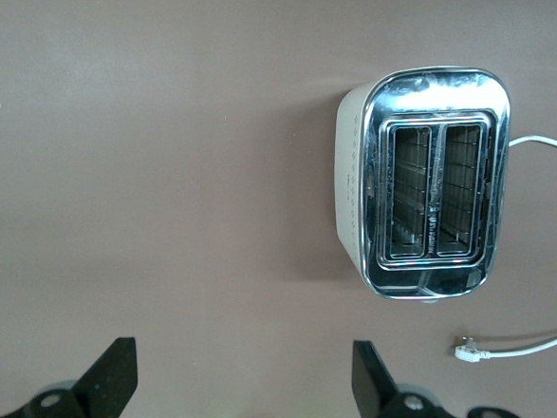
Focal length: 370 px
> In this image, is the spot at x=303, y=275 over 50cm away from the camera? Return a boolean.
True
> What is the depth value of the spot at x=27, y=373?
About 62.1cm
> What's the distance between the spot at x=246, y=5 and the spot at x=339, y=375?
About 60.9cm
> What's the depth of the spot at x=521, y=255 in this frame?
About 60.1cm
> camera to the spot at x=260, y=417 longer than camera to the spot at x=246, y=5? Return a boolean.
True
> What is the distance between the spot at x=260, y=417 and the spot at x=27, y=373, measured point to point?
About 41.7cm
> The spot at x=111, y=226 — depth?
About 56.9cm
